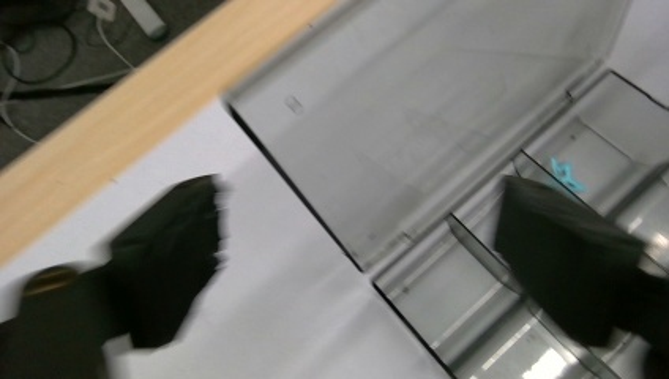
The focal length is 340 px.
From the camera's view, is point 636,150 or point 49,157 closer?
point 636,150

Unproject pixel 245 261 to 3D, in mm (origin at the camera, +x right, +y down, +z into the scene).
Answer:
(-60, 48, 230)

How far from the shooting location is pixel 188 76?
1.012 feet

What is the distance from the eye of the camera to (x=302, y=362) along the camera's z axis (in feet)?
0.68

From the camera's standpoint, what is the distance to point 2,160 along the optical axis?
1038 mm

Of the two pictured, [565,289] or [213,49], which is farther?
[213,49]

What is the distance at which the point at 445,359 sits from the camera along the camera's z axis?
0.650 feet

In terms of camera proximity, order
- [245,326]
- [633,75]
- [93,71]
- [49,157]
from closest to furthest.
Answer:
1. [245,326]
2. [633,75]
3. [49,157]
4. [93,71]

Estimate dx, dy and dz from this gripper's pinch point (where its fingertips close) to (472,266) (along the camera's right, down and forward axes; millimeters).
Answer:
(76, 40, 98)

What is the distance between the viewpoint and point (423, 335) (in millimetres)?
203

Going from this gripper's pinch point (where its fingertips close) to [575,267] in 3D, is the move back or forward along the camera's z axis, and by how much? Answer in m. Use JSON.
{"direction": "back", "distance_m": 0.045}

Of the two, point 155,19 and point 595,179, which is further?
point 155,19

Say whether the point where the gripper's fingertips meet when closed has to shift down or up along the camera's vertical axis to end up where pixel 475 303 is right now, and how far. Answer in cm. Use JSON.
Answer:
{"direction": "down", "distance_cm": 6.1}

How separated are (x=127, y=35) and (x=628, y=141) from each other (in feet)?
4.47

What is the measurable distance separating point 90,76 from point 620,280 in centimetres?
139.2

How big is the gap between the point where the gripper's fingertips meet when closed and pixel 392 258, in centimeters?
11.4

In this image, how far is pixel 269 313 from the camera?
21.7 cm

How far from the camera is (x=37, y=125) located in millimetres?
1065

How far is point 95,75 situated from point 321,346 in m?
1.27

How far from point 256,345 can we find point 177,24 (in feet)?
4.06

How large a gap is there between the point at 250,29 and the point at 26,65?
1286mm

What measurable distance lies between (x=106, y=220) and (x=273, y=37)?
20.7cm

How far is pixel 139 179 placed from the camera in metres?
0.26

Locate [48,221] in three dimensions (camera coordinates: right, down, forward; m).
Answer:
(-0.236, 0.026, 0.279)

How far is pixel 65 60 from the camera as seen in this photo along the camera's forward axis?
1.13m

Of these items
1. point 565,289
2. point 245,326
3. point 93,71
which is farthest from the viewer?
point 93,71

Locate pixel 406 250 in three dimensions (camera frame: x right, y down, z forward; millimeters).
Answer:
(46, 39, 219)
